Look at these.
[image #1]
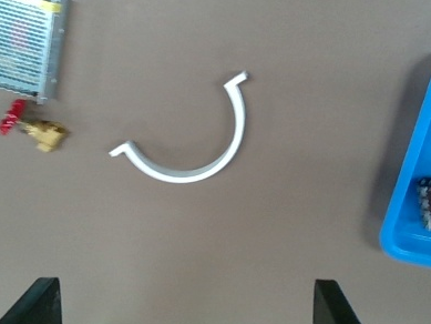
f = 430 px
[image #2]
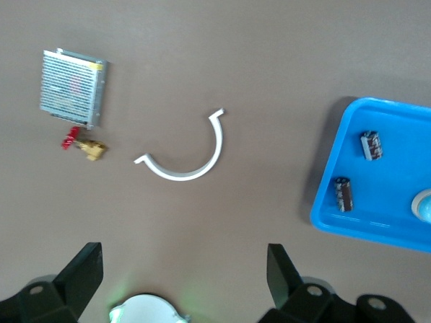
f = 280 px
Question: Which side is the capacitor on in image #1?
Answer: right

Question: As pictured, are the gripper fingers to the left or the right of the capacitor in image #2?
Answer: left

